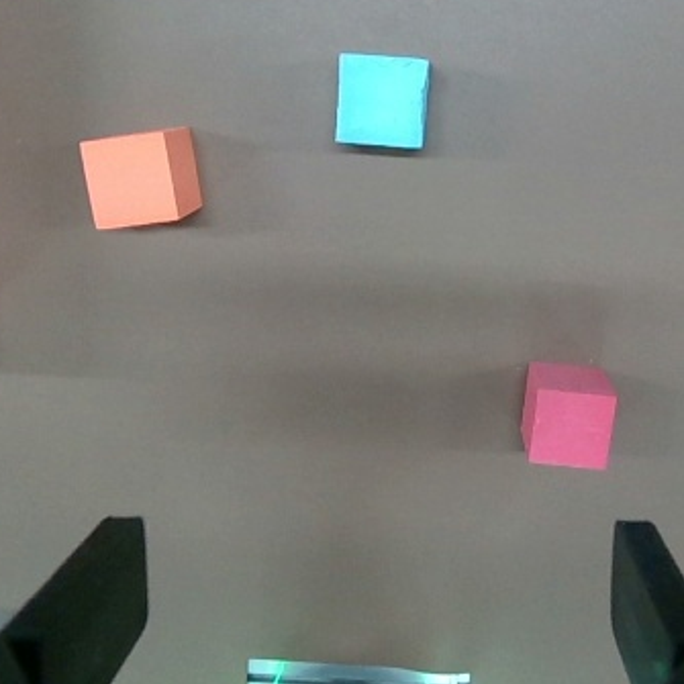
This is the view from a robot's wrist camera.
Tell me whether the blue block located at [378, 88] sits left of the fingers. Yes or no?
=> Yes
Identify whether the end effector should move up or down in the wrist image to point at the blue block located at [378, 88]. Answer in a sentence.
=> Camera frame says up.
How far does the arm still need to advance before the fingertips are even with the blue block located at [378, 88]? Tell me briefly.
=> About 377 millimeters.
